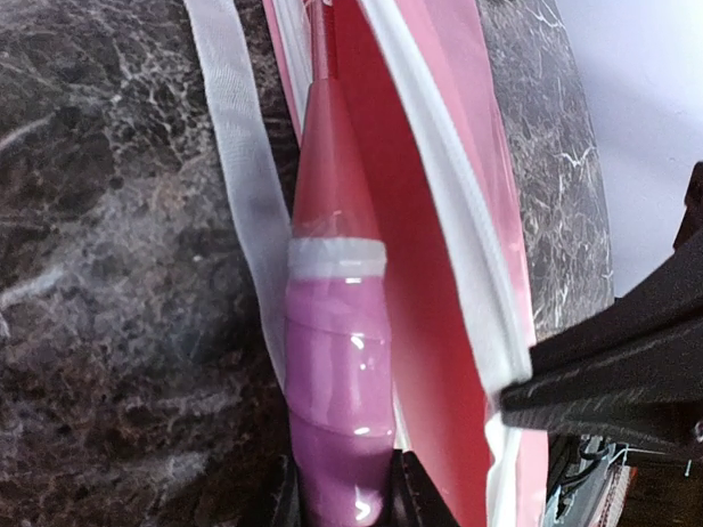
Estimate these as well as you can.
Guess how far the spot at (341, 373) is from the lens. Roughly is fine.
around 3 in
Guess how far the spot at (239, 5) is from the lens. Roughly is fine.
around 4 in
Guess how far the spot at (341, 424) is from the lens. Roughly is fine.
around 3 in
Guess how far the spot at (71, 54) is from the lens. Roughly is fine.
around 3 in
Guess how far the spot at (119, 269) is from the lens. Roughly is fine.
around 3 in
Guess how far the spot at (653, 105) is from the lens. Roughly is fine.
around 16 in
